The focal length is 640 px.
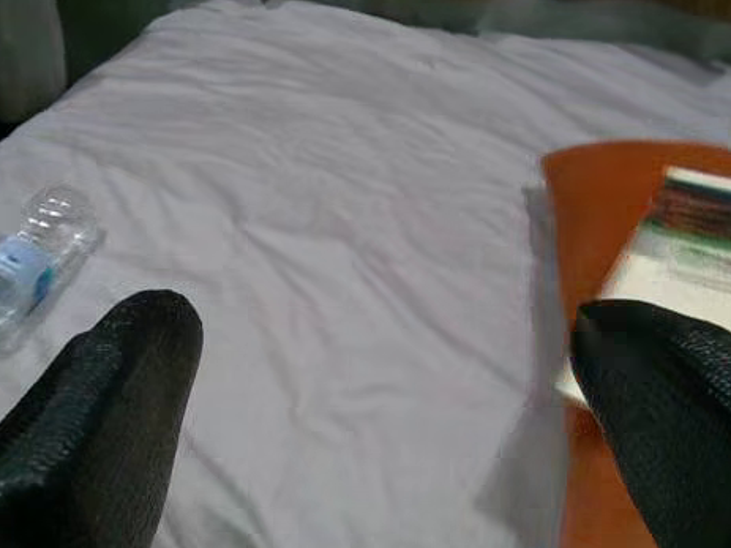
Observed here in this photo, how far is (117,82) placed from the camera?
87.3 centimetres

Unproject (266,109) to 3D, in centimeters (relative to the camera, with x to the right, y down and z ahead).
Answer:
(-12.7, -20.9, 82.1)

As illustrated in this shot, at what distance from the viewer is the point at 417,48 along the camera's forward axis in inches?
39.75

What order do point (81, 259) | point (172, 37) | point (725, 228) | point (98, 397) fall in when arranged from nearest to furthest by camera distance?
point (98, 397) → point (725, 228) → point (81, 259) → point (172, 37)

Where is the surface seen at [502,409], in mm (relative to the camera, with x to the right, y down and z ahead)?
(98, 97, 464)

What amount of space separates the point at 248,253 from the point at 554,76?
0.612 m

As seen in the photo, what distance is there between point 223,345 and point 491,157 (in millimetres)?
428

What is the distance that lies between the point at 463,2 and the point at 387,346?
0.752m

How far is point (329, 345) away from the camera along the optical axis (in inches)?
19.83

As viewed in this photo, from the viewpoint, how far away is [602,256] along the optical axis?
1.625ft

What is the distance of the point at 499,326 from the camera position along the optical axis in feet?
1.759

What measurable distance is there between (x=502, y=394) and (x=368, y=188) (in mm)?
296

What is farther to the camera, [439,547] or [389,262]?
[389,262]

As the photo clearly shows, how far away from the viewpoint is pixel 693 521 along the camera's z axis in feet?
0.238

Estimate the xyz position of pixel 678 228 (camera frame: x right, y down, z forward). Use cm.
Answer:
(22.5, -3.3, 47.0)

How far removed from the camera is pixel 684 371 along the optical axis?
7.4cm

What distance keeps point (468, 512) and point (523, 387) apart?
11.3 centimetres

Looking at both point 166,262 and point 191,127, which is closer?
point 166,262

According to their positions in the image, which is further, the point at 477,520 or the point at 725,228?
the point at 725,228

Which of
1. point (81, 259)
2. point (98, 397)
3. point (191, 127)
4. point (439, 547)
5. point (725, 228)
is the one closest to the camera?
point (98, 397)

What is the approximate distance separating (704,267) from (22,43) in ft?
2.620

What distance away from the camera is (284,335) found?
19.94 inches

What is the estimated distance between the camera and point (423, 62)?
97.6 cm
